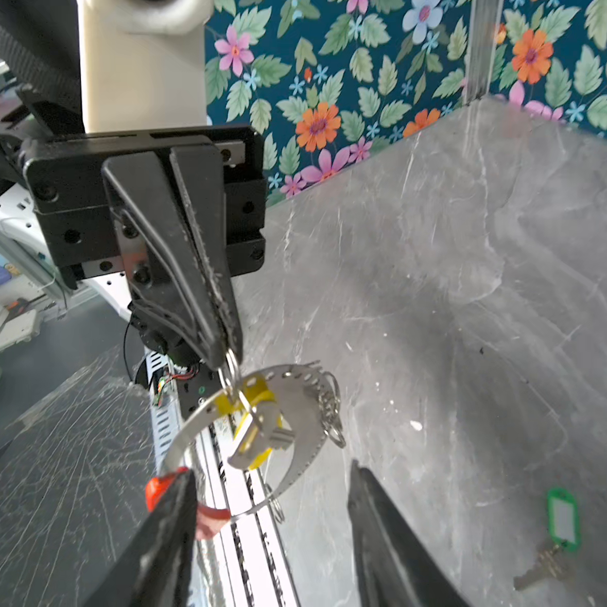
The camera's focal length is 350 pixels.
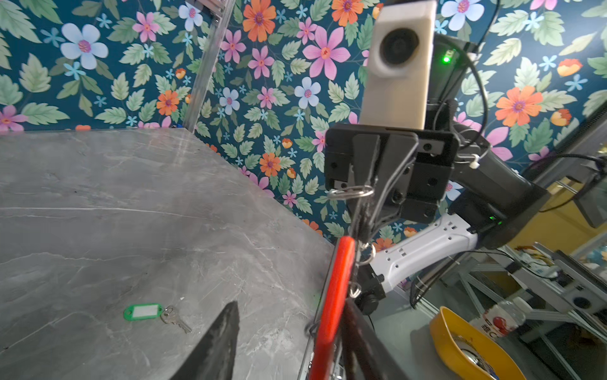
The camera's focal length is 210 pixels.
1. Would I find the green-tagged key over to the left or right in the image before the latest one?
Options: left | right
right
